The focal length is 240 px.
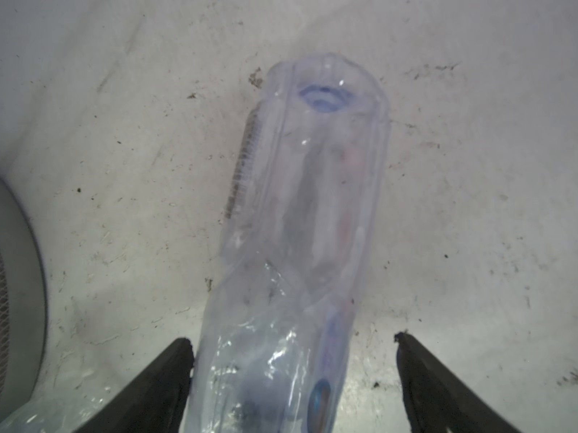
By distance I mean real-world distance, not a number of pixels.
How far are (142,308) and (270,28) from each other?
161mm

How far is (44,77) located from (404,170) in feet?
0.706

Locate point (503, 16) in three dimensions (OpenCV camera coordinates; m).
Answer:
(0.102, -0.089, 0.112)

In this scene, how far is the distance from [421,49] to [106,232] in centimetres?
19.3

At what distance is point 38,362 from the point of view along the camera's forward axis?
146mm

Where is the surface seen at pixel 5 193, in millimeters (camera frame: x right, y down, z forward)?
(-169, -13, 146)

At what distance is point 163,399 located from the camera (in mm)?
79

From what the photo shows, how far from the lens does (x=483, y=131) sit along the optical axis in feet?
0.375

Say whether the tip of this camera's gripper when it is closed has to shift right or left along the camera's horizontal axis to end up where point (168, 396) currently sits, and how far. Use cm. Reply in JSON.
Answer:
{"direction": "left", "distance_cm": 3.9}

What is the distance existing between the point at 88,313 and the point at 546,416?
0.240 metres

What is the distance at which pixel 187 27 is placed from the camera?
133 mm

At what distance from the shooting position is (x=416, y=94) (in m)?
0.118

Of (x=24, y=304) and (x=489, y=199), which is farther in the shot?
(x=24, y=304)

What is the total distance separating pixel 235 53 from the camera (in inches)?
5.11

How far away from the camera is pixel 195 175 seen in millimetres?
134

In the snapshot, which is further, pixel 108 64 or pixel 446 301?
pixel 108 64

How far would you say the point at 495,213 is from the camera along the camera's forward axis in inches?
4.50

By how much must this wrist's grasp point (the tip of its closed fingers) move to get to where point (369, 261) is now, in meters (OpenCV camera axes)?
(0.041, -0.027, 0.027)

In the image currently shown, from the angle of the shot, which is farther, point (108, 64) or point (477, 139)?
point (108, 64)

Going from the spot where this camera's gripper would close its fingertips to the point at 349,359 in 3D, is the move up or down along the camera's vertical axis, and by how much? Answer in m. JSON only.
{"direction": "down", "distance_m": 0.020}

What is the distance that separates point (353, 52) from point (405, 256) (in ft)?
0.329

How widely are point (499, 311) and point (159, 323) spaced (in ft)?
0.572

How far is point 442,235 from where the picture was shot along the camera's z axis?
11.8cm

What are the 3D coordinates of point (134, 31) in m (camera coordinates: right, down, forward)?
(-0.089, -0.100, 0.138)

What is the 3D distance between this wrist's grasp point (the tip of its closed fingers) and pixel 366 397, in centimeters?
6.1
